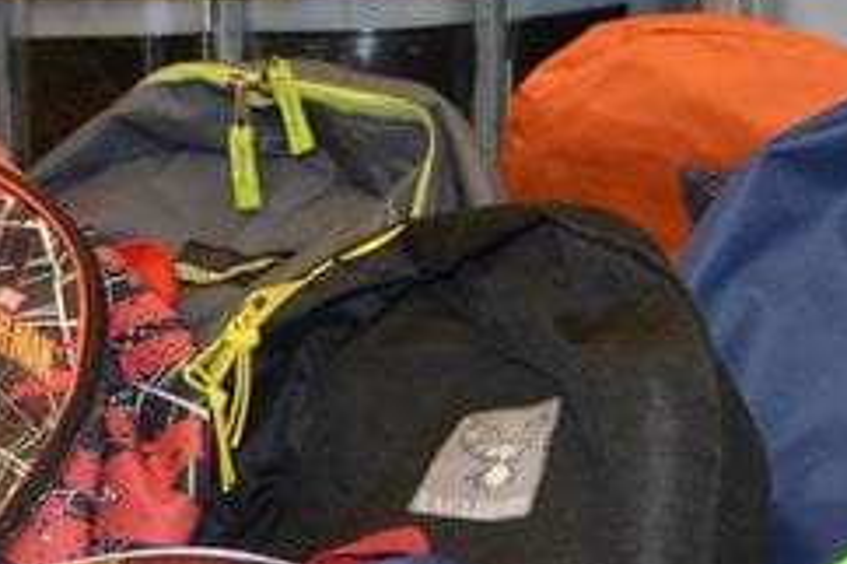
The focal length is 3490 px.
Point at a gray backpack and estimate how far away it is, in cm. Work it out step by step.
Position in the image: (264, 169)
Endpoints: (33, 180), (484, 152)
Size in pixels = sqrt((484 - 33)**2 + (180 - 152)**2) = 452 px
Physical size ~ 25.7 cm
Depth = focal length * physical size / size in pixels = 3490 * 25.7 / 452 = 198.4 cm
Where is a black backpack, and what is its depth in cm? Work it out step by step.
Position in the image: (505, 429)
Endpoints: (239, 317), (757, 541)
Size in pixels = sqrt((757 - 239)**2 + (541 - 317)**2) = 564 px
Physical size ~ 26.7 cm
Depth = focal length * physical size / size in pixels = 3490 * 26.7 / 564 = 165.2 cm
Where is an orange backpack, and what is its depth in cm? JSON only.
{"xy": [666, 110], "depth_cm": 186.5}
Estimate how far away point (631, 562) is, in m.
1.543
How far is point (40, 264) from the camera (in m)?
1.754
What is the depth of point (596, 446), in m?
1.593
